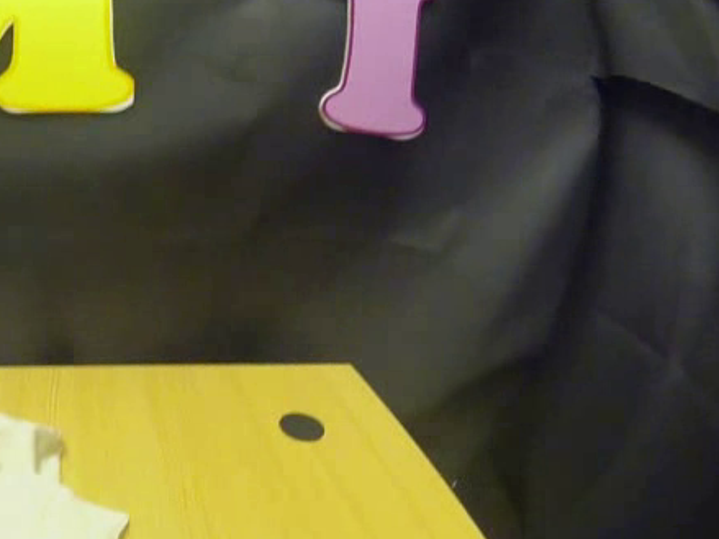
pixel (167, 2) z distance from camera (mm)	571
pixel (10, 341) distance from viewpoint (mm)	588
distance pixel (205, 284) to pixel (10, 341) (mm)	289
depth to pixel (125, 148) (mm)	601
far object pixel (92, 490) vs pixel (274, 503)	pixel (274, 503)
